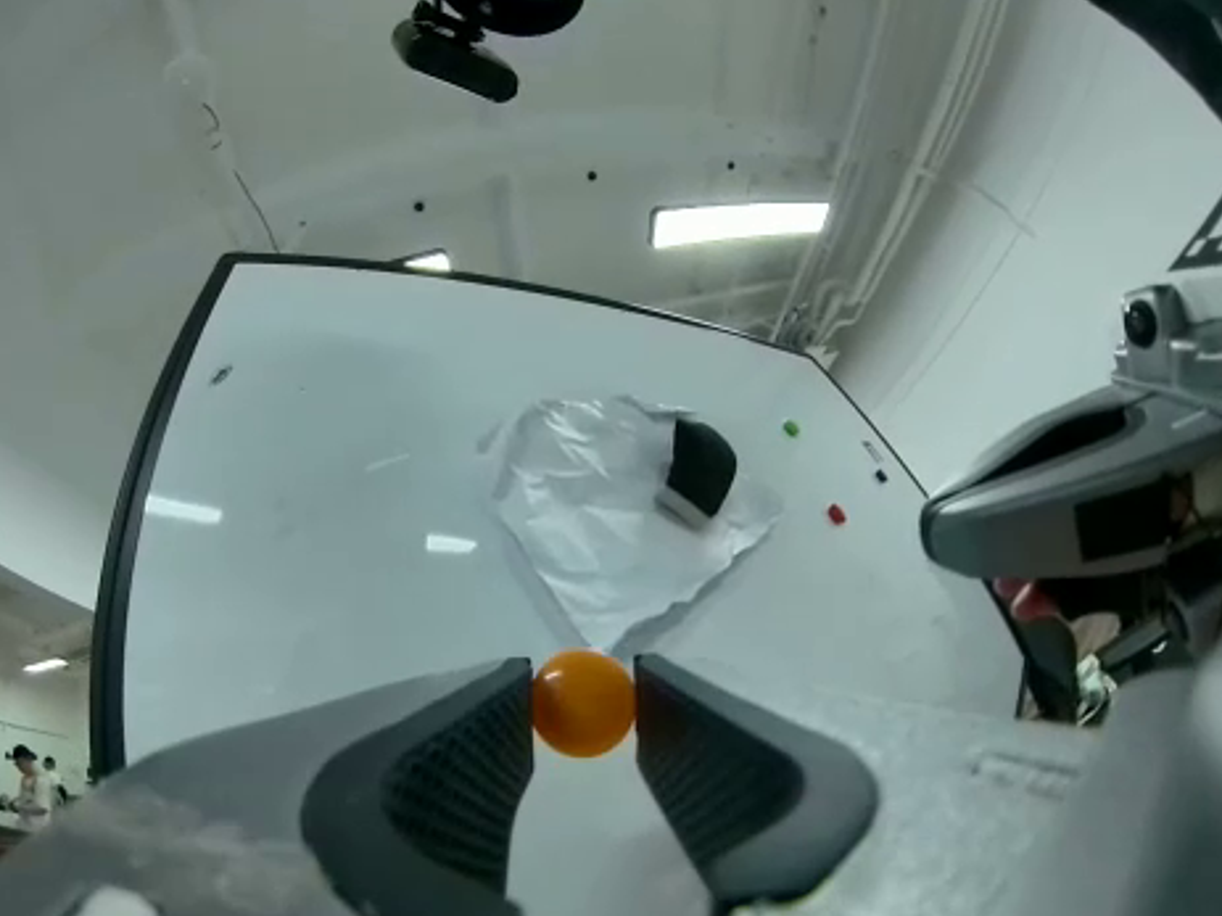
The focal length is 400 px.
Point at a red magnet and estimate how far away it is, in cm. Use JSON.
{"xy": [837, 516], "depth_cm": 46.2}
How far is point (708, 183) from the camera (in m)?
2.465
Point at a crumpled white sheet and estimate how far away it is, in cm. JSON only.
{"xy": [584, 510], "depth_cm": 30.2}
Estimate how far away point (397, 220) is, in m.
2.028
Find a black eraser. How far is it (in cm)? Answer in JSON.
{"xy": [698, 465], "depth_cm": 34.2}
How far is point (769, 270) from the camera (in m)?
3.076
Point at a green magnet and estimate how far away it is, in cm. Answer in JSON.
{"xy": [793, 428], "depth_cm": 57.1}
